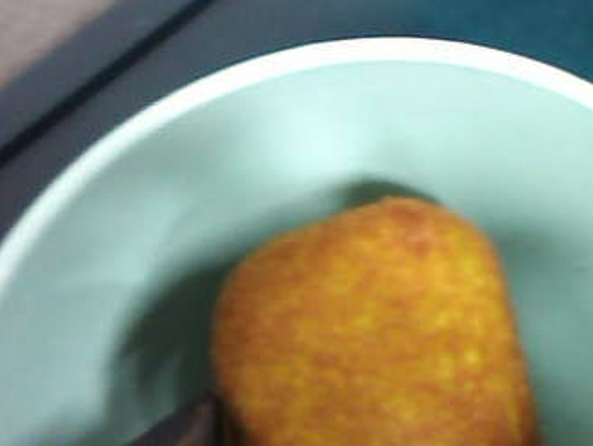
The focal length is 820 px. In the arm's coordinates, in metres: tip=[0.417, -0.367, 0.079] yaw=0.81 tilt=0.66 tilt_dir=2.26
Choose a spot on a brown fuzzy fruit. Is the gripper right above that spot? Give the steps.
Brown fuzzy fruit: at (379, 414)
Spot straight below the gripper: (426, 412)
Error right in the picture ≈ -0.008 m
Error up in the picture ≈ -0.001 m
Picture right, in the arm's axes = (cos(yaw), sin(yaw)) = (cos(0.81), sin(0.81)) = (0.689, 0.724)
Picture up, in the arm's axes = (-sin(yaw), cos(yaw)) = (-0.724, 0.689)
Move = error right × picture right + error up × picture up = -0.008 × (0.689, 0.724) + (-0.001) × (-0.724, 0.689) = (-0.005, -0.006) m
Target = tip + move = (0.417, -0.367) + (-0.005, -0.006) = (0.412, -0.373) m
Distance to move = √((-0.005)² + (-0.006)²) = 0.008 m
Lined up (within 0.02 m)? 0.008 < 0.02, so yes
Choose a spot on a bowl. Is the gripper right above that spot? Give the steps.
Bowl: at (424, 53)
Spot straight below the gripper: (426, 412)
Error right in the picture ≈ -0.002 m
Error up in the picture ≈ 0.052 m
Picture right, in the arm's axes = (cos(yaw), sin(yaw)) = (cos(0.81), sin(0.81)) = (0.689, 0.724)
Picture up, in the arm's axes = (-sin(yaw), cos(yaw)) = (-0.724, 0.689)
Move = error right × picture right + error up × picture up = -0.002 × (0.689, 0.724) + 0.052 × (-0.724, 0.689) = (-0.039, 0.034) m
Target = tip + move = (0.417, -0.367) + (-0.039, 0.034) = (0.378, -0.333) m
Distance to move = √((-0.039)² + 0.034²) = 0.052 m
Lined up (within 0.02 m)? 0.052 ≥ 0.02, so no
